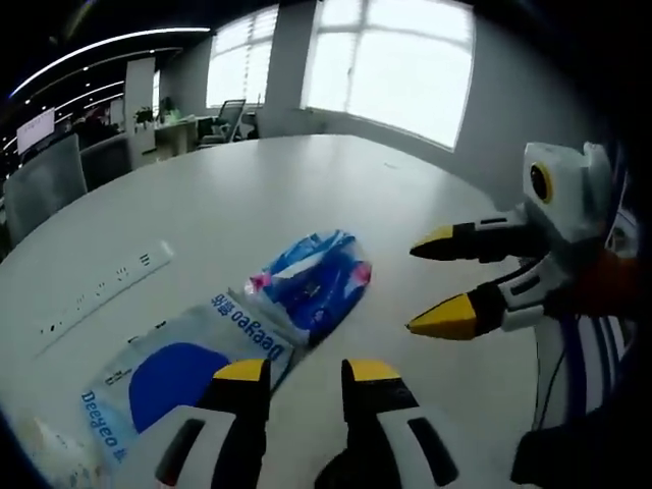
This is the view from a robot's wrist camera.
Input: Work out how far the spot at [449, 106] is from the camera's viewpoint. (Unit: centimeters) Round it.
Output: 131 centimeters or so.
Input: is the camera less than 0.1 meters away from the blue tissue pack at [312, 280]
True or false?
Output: False.
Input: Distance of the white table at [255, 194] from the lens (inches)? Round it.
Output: The camera is 16 inches from the white table at [255, 194].
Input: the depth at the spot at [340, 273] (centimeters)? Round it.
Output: I'd say 24 centimeters.
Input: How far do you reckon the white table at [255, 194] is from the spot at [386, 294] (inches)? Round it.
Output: Just about 13 inches.
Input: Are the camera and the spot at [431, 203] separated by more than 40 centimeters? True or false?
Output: True.
